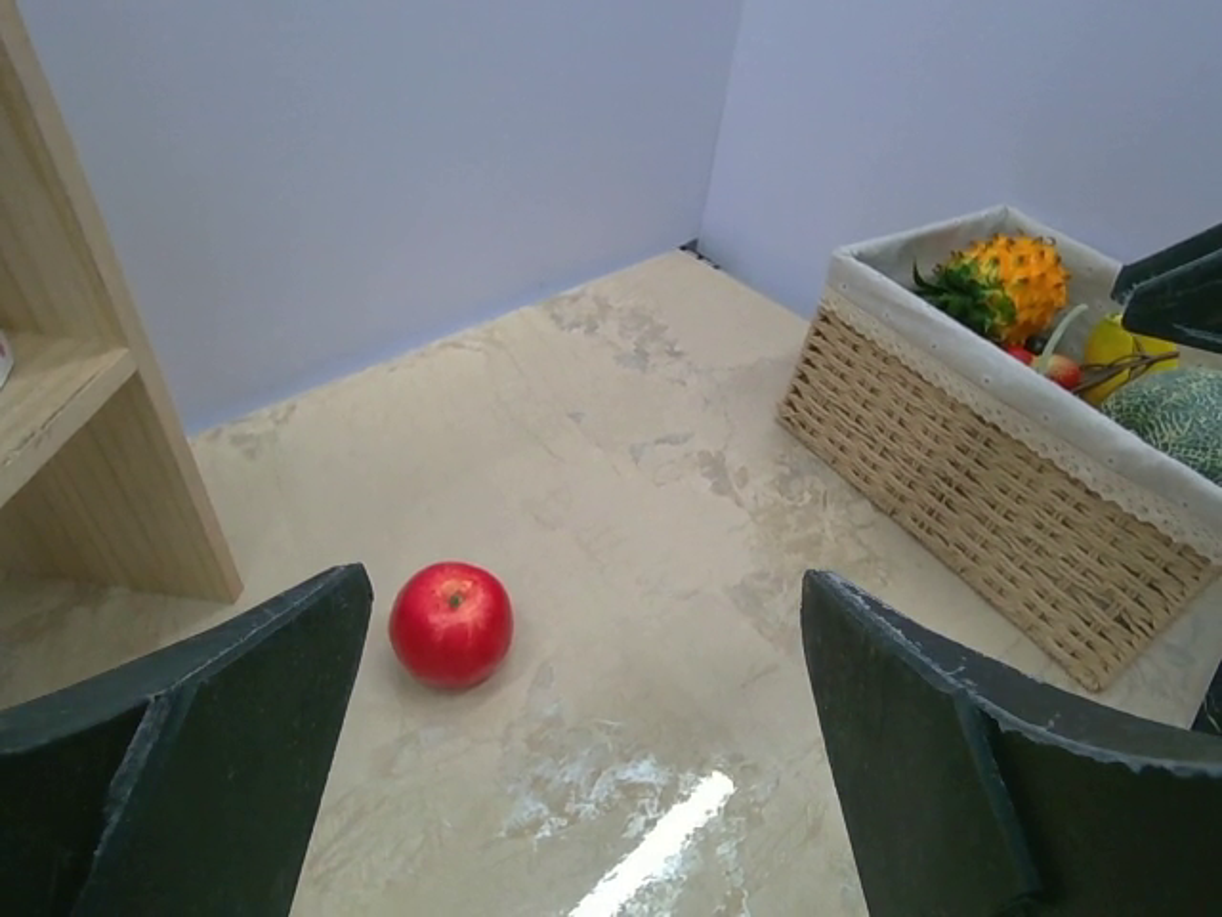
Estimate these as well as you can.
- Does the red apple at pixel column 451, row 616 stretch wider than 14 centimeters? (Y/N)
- N
